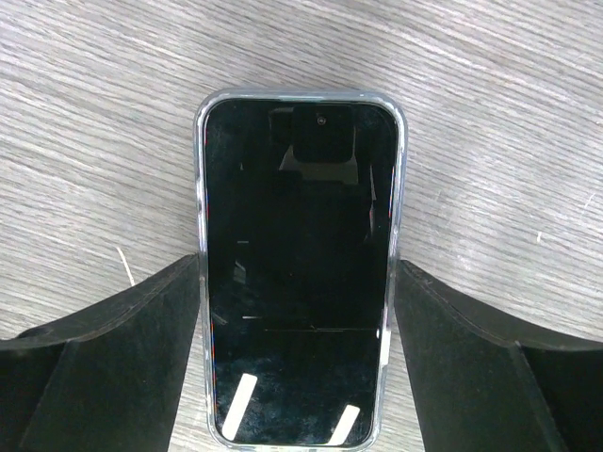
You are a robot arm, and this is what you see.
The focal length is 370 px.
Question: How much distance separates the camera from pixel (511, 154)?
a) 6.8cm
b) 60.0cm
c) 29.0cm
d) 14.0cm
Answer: d)

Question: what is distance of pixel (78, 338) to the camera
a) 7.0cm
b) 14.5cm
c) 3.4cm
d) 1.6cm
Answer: a)

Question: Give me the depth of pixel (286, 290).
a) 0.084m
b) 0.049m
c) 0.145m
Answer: c)

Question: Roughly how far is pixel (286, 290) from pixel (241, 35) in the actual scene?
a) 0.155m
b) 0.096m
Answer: b)

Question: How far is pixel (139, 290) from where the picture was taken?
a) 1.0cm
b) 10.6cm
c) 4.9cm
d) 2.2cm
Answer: b)

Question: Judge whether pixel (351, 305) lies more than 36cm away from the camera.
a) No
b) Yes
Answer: a)

